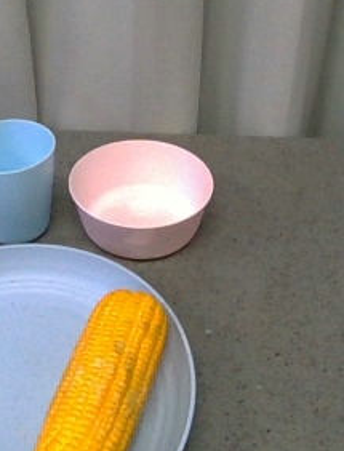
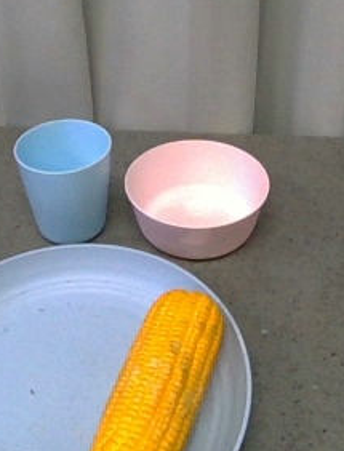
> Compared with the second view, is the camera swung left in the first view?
no
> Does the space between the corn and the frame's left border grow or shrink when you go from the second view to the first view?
shrink
